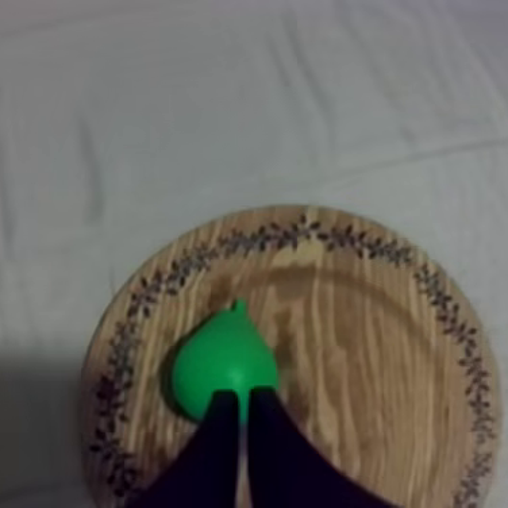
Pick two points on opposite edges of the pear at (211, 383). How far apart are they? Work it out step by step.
True size: about 7.4 cm
Opposite edges: (182, 407), (264, 341)
Apparent size = sqrt((264 - 182)^2 + (407 - 341)^2) = 105 px
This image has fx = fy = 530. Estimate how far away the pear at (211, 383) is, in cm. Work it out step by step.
Distance = focal length * true size / apparent size = 530 * 7.4 / 105 = 37.4 cm
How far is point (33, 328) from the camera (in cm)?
38.7
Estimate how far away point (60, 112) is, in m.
0.455
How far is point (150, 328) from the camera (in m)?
0.392
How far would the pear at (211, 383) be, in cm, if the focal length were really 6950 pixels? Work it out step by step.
Distance = focal length * true size / apparent size = 6950 * 7.4 / 105 = 489.8 cm
